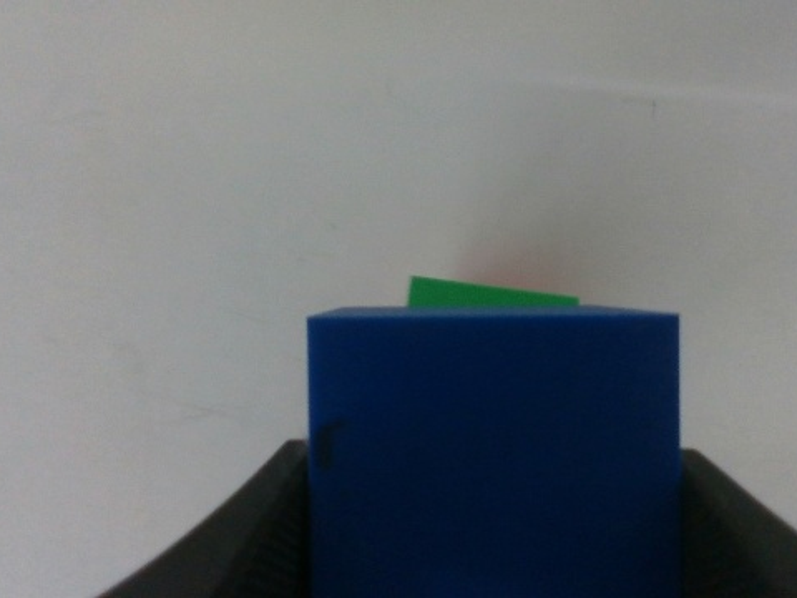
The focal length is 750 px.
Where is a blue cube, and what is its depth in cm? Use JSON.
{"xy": [497, 467], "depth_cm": 10.3}
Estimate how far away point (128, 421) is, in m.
0.308
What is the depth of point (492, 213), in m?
0.315
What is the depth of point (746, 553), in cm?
8.5
